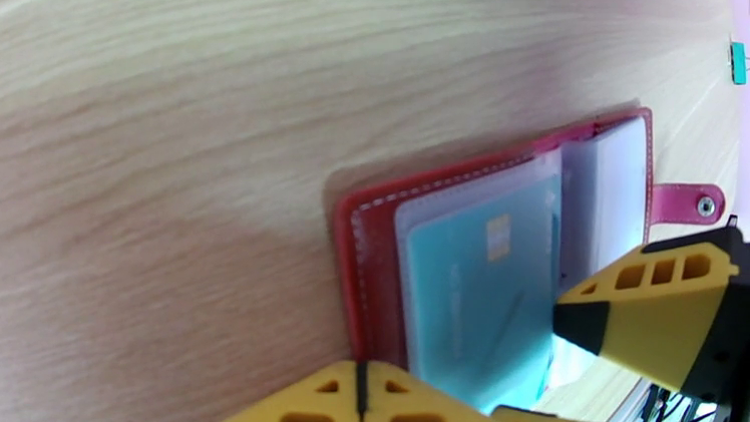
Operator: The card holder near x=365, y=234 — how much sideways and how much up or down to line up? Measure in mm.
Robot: Depth aside, aligning with the card holder near x=365, y=234 needs a move of 0mm to the left and 34mm up.
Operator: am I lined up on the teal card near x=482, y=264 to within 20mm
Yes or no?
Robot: no
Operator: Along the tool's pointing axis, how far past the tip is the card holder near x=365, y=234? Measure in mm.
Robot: Only counting the approach direction, the card holder near x=365, y=234 is forward of the fingertip plane by 12mm.
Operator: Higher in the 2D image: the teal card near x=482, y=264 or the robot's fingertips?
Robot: The teal card near x=482, y=264 is higher in the 2D image.
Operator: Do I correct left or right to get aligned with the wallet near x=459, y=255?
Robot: In this image, the wallet near x=459, y=255 sits on the gripper's right.
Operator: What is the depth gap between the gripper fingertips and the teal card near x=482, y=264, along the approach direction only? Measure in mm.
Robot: The axial distance from the jaws to the teal card near x=482, y=264 is 19mm.
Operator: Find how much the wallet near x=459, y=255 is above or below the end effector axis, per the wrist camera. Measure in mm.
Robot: From the hand camera's perspective, the wallet near x=459, y=255 is offset from the gripper centerline by 24mm up.
